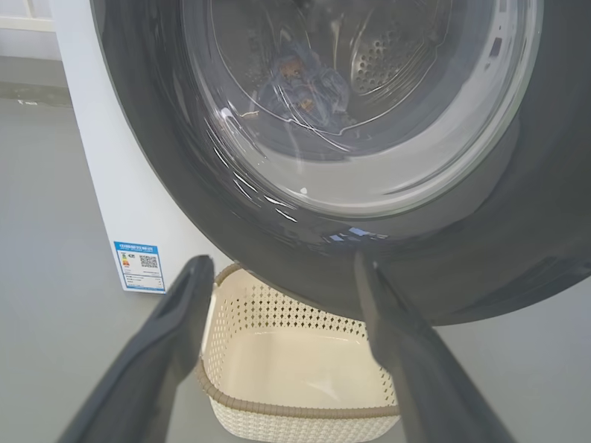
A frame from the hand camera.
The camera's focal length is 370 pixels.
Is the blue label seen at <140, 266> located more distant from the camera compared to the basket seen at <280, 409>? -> Yes
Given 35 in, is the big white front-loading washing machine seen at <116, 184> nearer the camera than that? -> Yes
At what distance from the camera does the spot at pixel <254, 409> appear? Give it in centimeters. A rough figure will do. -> It's about 39 cm away.
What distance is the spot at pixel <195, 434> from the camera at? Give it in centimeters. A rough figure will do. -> 49 cm, roughly.
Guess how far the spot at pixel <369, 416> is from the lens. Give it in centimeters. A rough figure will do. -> It's roughly 39 cm from the lens.
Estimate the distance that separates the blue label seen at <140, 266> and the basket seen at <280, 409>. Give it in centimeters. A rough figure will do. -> 33 cm
